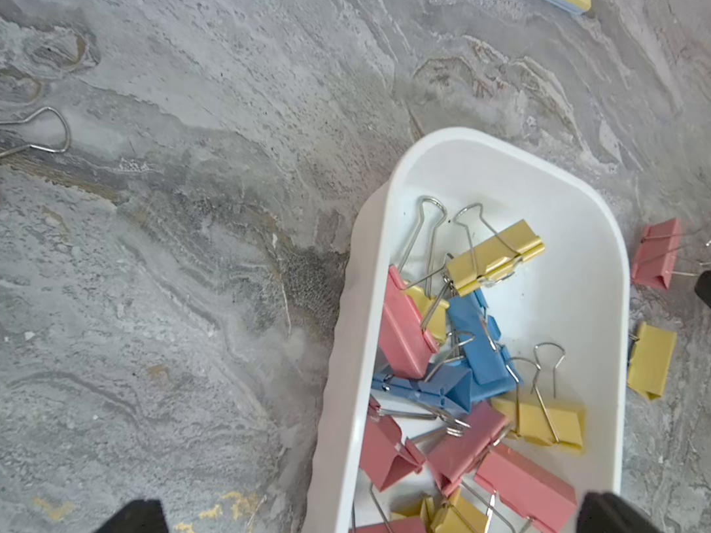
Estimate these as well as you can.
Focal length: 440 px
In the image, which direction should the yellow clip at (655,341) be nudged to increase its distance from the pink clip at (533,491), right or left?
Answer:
right
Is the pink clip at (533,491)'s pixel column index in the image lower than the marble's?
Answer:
no
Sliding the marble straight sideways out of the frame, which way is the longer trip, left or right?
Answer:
right
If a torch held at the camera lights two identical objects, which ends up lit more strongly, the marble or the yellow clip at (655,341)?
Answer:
the marble
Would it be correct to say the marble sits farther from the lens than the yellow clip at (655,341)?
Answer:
no
